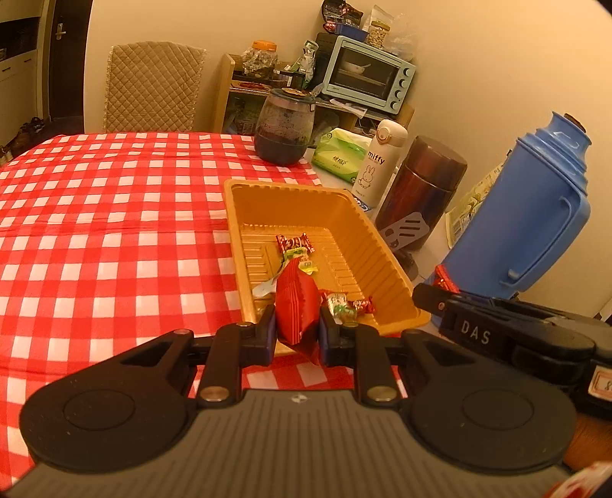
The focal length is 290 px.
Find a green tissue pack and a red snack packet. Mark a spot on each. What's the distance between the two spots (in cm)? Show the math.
Green tissue pack: at (340, 151), depth ≈ 65.5 cm
Red snack packet: at (298, 298), depth ≈ 13.0 cm
Difference in the image plane ≈ 26.4 cm
Depth difference = 65.5 - 13.0 = 52.5 cm
Total distance = sqrt(difference in the image plane^2 + depth difference^2) = sqrt(26.4^2 + 52.5^2) = 58.8 cm
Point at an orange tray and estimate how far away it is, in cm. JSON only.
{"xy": [355, 263], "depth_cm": 42.1}
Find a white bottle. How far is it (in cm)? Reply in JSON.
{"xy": [381, 159], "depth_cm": 53.0}
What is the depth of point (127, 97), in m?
0.94
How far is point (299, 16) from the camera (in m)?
1.11
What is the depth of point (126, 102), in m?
0.95
